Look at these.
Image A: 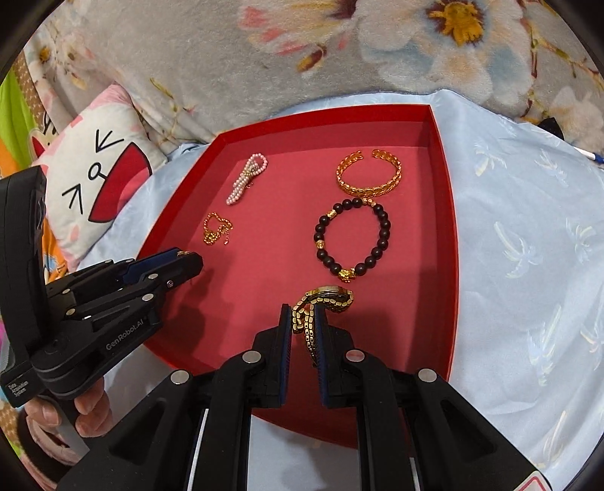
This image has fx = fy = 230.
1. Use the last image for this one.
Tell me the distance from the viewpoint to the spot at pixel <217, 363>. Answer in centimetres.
15.1 centimetres.
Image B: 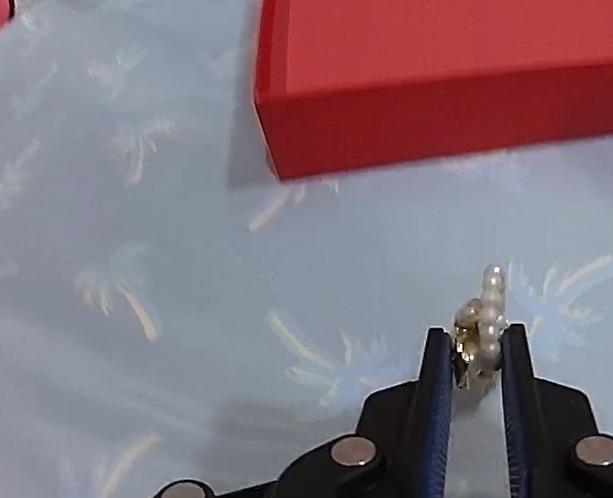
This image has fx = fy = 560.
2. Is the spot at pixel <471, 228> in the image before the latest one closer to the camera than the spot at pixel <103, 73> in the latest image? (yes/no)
Yes.
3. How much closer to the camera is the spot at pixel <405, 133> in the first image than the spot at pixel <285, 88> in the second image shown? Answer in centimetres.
10.0 centimetres.
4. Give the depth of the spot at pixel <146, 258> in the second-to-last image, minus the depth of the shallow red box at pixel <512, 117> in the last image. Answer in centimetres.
-6.4 centimetres.
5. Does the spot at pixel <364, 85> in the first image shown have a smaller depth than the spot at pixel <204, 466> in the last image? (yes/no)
No.
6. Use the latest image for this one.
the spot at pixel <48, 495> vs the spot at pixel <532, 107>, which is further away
The spot at pixel <532, 107>.
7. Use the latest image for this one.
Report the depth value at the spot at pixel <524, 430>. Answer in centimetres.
8.0 centimetres.
